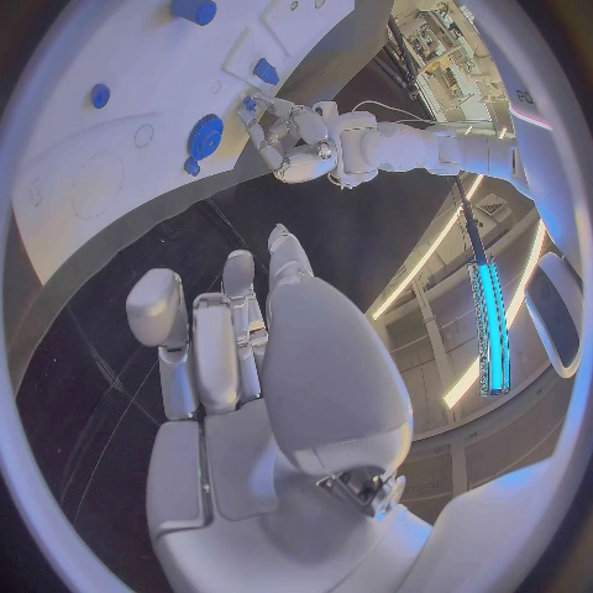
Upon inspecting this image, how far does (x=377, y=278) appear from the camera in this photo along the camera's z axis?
124.0cm

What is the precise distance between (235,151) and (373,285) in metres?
1.278

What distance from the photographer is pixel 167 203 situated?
22.5 centimetres

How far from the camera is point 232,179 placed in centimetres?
40.3

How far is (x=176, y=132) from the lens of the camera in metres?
0.140

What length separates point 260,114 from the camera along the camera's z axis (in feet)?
0.841

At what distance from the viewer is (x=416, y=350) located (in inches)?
82.11

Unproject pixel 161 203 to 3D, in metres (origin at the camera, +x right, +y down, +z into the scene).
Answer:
(-0.213, -0.121, 0.209)

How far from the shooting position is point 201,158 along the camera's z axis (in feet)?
0.662

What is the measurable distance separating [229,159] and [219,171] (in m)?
0.030

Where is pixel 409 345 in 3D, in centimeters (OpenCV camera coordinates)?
(189.8, 63.8, 223.2)

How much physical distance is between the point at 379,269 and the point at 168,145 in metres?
1.359

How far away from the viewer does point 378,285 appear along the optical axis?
1.269 meters

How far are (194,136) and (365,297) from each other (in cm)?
141.4

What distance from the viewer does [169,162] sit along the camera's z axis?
0.548 feet

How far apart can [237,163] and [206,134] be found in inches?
8.02

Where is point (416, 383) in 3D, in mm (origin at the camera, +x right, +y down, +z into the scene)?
(1795, 1005, 1852)

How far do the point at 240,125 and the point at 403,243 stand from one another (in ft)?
4.119
